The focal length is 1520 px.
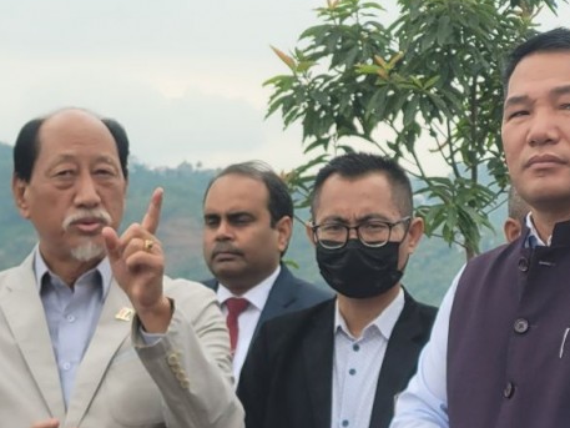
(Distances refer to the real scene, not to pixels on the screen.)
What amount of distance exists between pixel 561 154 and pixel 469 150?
322 centimetres

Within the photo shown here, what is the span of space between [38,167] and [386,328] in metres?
1.29

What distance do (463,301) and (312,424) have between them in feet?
2.68

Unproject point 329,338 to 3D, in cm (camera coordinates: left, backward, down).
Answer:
(-15, -505, 41)

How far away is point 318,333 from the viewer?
5.08 metres

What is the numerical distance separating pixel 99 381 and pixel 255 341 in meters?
0.99

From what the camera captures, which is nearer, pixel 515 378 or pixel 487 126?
pixel 515 378

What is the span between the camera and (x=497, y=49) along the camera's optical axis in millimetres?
6974

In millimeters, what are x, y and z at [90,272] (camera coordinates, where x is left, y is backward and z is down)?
(586, -4556, 176)

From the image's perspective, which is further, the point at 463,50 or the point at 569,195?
the point at 463,50

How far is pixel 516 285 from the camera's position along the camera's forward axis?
4.20 meters

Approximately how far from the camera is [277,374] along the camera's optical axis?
5.02 meters

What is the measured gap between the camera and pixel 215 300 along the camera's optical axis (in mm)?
4548

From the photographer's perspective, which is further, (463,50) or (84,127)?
(463,50)

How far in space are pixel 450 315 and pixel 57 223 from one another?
118 cm

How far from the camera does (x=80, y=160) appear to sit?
4514 mm

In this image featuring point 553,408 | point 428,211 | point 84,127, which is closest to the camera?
point 553,408

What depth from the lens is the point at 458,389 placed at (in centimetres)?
419

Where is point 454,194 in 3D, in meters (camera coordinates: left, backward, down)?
(-0.77, -7.01, -0.09)

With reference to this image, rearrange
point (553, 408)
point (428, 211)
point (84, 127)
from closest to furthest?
point (553, 408) → point (84, 127) → point (428, 211)

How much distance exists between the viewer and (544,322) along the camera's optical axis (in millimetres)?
4013

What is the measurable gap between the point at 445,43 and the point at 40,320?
2.98m

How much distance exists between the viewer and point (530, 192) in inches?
161
